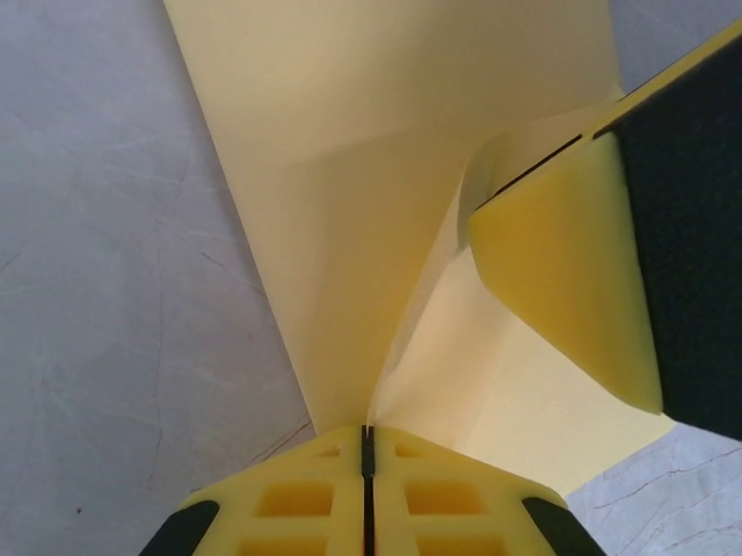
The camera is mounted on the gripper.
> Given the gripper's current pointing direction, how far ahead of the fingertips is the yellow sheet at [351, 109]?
2.3 cm
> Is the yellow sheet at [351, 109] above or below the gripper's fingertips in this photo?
above
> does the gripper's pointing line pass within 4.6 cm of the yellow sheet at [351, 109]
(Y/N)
N
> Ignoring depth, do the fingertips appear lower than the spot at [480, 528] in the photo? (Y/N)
N
